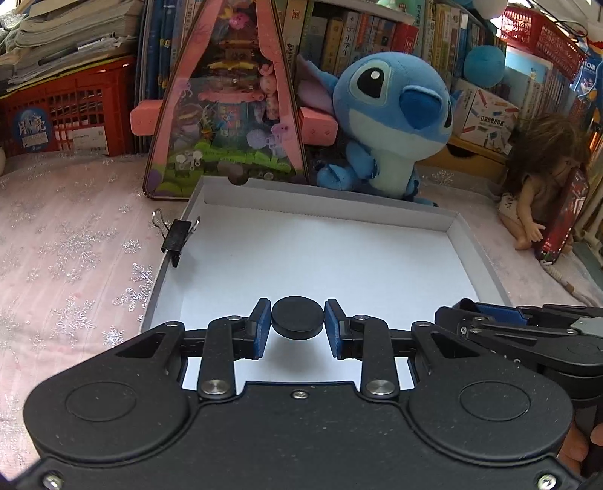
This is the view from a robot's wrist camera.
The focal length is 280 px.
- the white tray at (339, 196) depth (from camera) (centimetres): 29
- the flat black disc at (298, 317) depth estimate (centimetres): 16
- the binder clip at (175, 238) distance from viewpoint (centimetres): 20
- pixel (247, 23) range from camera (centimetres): 18
